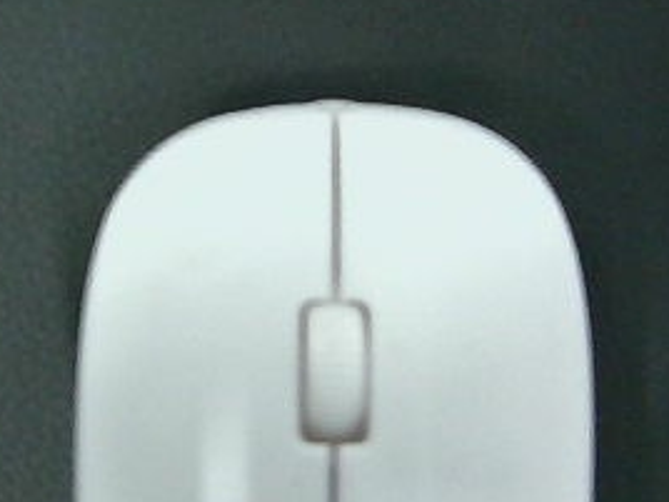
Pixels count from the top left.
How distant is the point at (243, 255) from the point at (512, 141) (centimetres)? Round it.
4 cm

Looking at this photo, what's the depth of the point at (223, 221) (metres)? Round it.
0.13 m

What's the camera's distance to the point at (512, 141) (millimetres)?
142 mm

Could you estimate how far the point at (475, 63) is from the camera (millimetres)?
138 mm

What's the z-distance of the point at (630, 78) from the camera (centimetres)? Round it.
14 cm

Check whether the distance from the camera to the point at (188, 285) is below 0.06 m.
Nope

